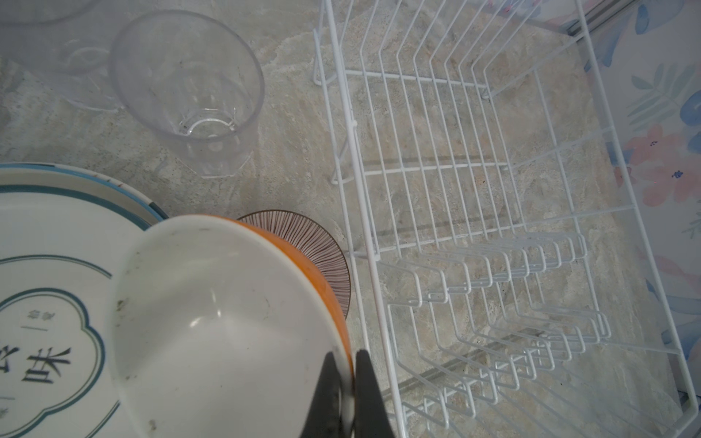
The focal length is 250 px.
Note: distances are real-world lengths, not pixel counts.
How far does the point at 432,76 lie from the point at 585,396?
1.577 ft

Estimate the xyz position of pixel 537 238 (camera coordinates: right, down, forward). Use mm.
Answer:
(296, 19, 375)

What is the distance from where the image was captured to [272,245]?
8.7 cm

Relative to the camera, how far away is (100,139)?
205 mm

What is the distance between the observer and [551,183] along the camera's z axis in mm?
408

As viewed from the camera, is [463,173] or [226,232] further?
[463,173]

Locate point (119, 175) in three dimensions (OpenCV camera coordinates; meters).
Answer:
(-0.190, -0.040, 0.205)

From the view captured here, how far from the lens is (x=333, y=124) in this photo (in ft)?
0.924

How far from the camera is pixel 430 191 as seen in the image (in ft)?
1.036

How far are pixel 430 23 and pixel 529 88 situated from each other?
21.6cm

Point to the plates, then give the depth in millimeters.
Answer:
(57,234), 159 millimeters

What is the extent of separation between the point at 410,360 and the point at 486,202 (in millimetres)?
227

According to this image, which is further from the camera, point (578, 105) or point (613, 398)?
point (578, 105)

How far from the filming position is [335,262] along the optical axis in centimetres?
20.2

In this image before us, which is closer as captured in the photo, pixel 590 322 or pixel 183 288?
pixel 183 288

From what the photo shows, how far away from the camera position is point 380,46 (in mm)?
324

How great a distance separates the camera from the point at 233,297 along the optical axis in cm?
13.3

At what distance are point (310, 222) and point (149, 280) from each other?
107 millimetres

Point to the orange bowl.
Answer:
(227,322)

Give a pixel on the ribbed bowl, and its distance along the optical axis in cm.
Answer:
(315, 250), 20.4 cm

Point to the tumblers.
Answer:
(190, 87)
